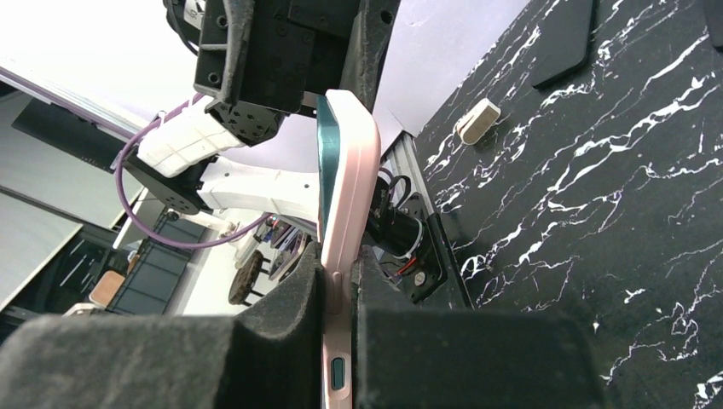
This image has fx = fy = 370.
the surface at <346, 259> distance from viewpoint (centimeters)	11.5
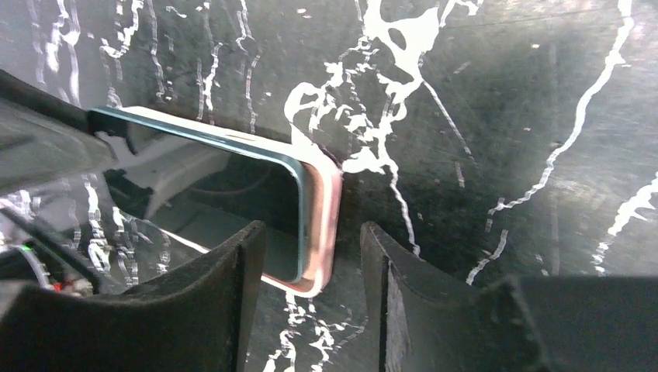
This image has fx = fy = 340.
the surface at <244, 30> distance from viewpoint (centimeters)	15.2
